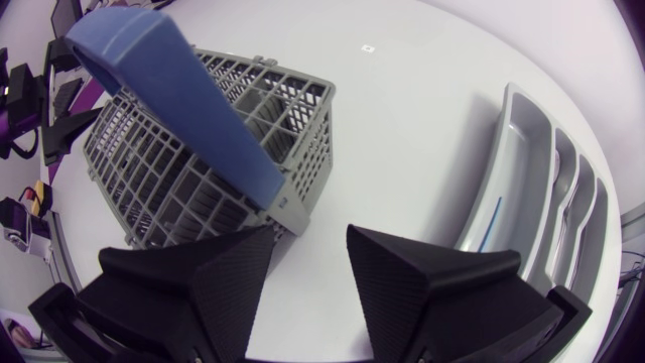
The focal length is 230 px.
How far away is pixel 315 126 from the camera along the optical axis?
128mm

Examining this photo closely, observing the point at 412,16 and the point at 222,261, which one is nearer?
the point at 222,261

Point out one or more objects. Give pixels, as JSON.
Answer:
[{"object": "organizer", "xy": [524, 132]}, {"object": "basket", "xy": [172, 171]}]

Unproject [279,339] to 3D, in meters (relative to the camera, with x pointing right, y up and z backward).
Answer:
(-0.032, -0.163, -0.176)

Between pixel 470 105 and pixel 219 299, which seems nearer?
pixel 219 299

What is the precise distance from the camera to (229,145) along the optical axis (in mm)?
71

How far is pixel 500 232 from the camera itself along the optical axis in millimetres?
185

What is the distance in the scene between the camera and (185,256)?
0.061 metres

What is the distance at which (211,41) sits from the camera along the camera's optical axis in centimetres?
37.4

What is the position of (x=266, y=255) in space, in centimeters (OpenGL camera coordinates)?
(-2.5, -4.6, -11.6)

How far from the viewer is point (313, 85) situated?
0.132 m

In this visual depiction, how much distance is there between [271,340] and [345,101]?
28.1cm

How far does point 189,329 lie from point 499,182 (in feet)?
0.995

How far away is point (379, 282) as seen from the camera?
8.1cm

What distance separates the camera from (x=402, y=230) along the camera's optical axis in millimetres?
206

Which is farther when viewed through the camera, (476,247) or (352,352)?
(476,247)

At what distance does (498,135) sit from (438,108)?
0.304 ft

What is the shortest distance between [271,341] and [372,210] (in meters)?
0.167
